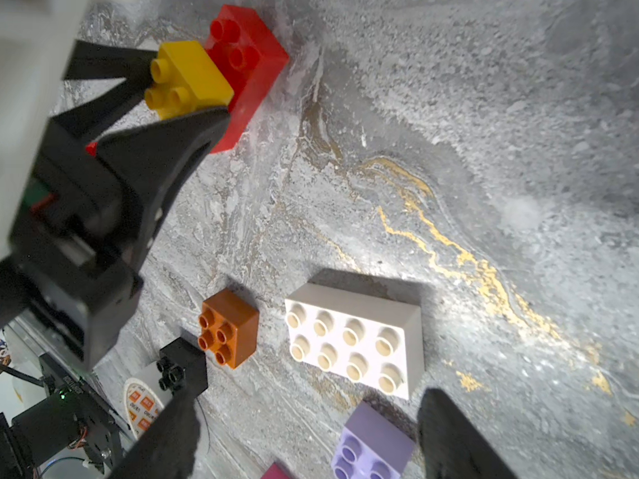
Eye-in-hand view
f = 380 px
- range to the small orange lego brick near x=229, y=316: 228 millimetres
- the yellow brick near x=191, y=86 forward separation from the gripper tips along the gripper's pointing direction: 106 millimetres
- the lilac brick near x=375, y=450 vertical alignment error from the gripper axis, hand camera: Down: 93 millimetres
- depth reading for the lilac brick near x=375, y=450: 180 millimetres
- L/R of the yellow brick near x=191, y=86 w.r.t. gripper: Left
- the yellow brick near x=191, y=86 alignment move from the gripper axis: Left: 55 millimetres, up: 54 millimetres
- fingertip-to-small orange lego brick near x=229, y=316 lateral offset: Left: 52 millimetres
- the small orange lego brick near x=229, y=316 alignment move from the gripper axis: Left: 52 millimetres, down: 74 millimetres
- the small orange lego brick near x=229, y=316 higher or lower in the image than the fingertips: Higher
